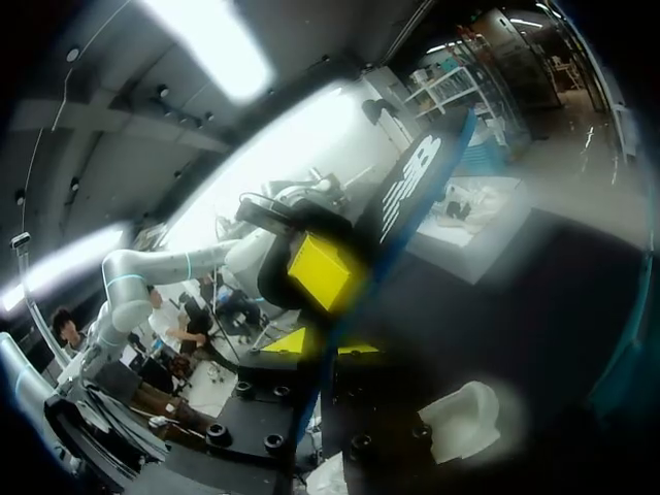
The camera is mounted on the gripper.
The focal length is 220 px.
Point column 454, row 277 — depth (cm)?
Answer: 43
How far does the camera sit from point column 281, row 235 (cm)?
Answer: 19
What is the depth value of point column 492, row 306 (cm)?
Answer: 30
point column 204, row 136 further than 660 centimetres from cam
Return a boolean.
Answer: false
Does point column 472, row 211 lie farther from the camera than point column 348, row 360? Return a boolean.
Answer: true
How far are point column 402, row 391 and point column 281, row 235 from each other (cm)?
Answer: 15
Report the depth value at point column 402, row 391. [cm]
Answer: 6
